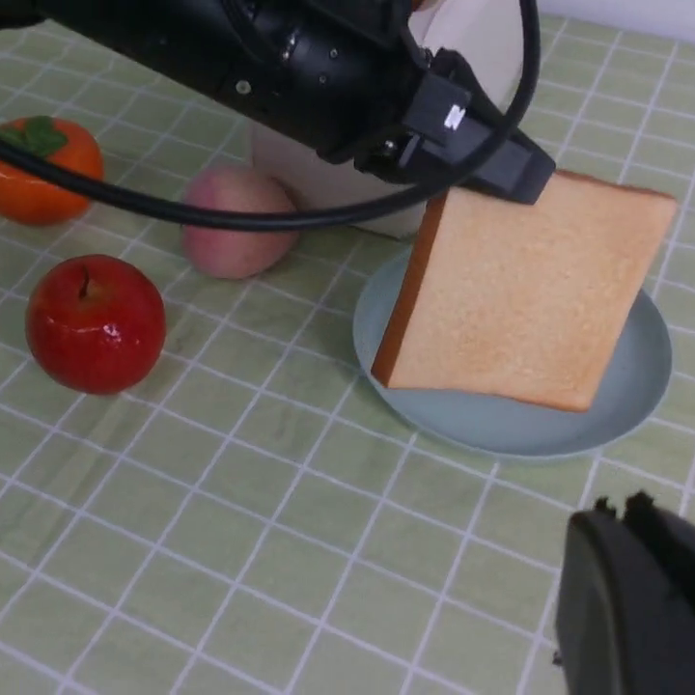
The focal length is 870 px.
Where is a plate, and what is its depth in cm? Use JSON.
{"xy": [496, 426], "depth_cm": 50.5}
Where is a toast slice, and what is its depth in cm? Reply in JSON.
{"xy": [526, 271], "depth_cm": 41.1}
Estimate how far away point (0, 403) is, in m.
0.531
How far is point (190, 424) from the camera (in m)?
0.516
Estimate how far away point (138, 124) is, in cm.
71.5
